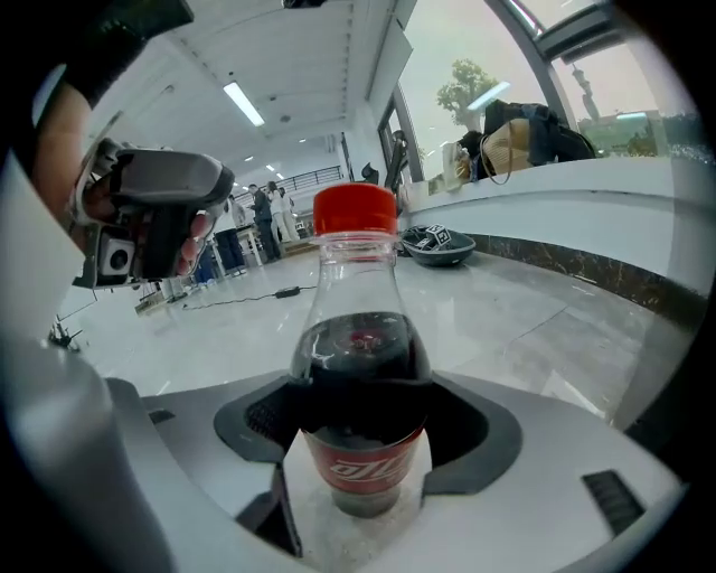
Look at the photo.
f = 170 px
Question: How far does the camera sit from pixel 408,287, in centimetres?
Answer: 60.3 cm

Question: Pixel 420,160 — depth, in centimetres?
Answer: 156.2 cm

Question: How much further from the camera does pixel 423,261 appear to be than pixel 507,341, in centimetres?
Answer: 49.3 cm

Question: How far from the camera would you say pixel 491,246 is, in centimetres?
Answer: 74.0 cm

